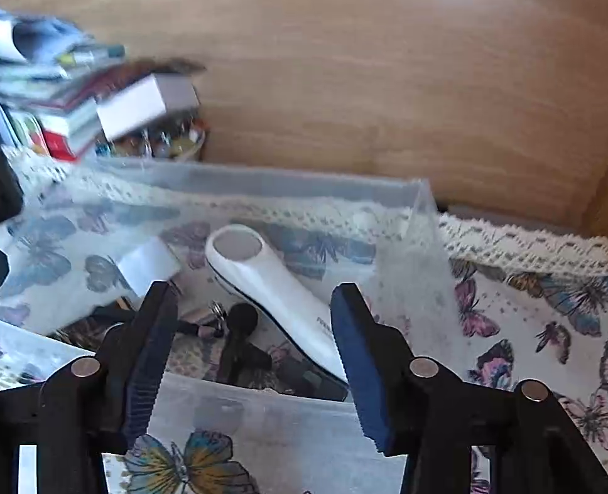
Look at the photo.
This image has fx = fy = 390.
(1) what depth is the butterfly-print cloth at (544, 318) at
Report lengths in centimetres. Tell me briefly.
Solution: The butterfly-print cloth at (544, 318) is at a depth of 25.5 centimetres.
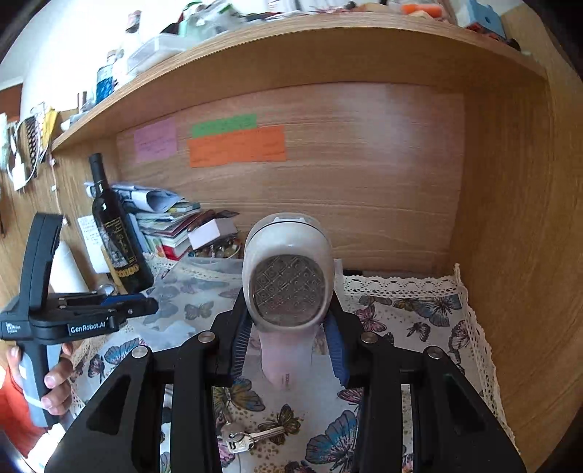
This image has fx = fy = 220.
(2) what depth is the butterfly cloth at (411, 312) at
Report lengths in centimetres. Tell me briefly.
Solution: The butterfly cloth at (411, 312) is at a depth of 28.8 centimetres.
